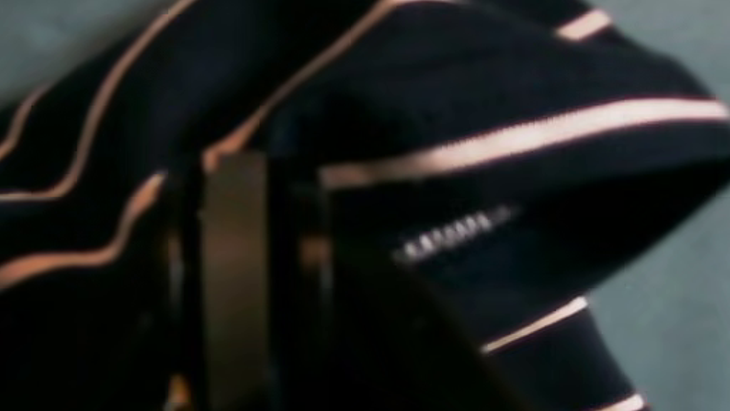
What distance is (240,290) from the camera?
0.305 feet

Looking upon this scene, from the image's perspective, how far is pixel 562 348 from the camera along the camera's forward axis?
0.612 ft

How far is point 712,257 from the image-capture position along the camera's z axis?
0.708 ft

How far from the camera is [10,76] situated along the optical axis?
0.601ft

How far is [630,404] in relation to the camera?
198mm

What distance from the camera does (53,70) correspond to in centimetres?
18.6

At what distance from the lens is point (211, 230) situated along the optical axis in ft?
0.308

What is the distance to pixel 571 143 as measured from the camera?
0.139m

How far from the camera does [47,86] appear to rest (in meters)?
0.172
